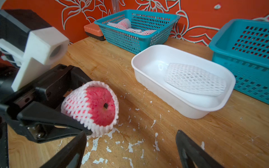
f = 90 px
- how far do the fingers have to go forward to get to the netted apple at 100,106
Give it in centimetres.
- ~4.6 cm
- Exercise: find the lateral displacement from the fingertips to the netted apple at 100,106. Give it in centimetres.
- left by 4.7 cm
